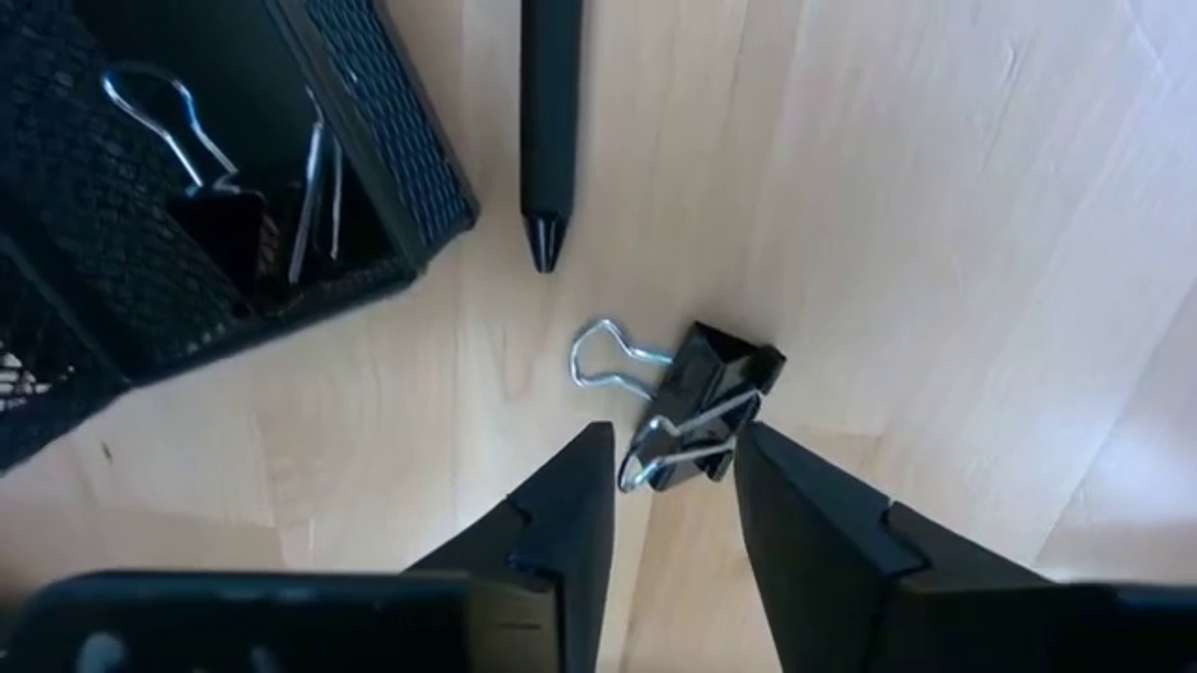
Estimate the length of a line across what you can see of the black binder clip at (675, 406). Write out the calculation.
True size ≈ 2.9 cm
Opposite edges: (672, 487), (678, 350)
Size in pixels = √((678 - 672)² + (487 - 350)²) = 137 px
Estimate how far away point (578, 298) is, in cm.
12.1
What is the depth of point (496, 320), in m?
0.12
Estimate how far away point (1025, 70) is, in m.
0.10
